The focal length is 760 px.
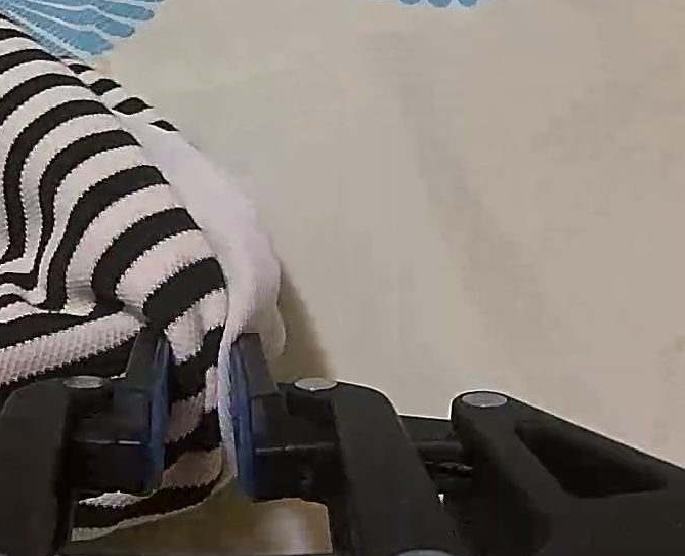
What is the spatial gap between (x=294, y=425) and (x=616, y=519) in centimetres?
4.6

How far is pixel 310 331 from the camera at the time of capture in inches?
9.46

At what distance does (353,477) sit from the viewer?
7.9 cm

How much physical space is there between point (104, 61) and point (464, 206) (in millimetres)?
177

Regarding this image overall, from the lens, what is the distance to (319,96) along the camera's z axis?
307 mm

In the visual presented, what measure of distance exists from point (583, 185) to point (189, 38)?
0.187 m

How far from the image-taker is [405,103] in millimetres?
303

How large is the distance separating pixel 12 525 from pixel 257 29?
0.306 m

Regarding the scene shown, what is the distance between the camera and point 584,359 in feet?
0.762

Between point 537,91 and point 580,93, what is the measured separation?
19 millimetres

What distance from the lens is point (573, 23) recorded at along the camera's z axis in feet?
1.103

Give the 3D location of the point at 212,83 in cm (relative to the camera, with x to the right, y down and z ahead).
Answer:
(-5.5, -8.2, 31.4)

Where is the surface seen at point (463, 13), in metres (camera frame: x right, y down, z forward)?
(0.059, -0.121, 0.341)

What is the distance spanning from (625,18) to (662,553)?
1.084 feet

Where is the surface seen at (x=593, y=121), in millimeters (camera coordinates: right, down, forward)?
(104, -60, 296)

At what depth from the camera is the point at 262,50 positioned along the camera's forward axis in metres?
0.326

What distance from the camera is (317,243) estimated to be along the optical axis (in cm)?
26.2

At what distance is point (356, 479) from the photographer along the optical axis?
0.078 metres
